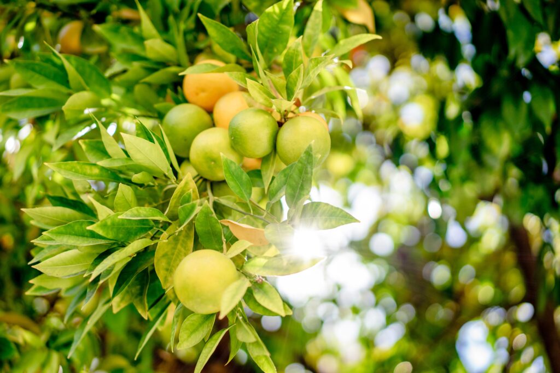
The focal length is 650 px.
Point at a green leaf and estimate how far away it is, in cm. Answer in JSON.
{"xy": [279, 265], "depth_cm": 61.4}
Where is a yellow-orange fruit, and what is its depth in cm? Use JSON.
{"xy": [208, 87], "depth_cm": 83.2}
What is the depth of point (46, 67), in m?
0.866
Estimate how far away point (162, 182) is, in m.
0.767
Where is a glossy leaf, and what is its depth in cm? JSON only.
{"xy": [172, 252], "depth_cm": 68.8}
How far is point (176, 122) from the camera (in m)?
0.792
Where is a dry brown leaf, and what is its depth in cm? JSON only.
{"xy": [246, 232], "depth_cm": 68.3}
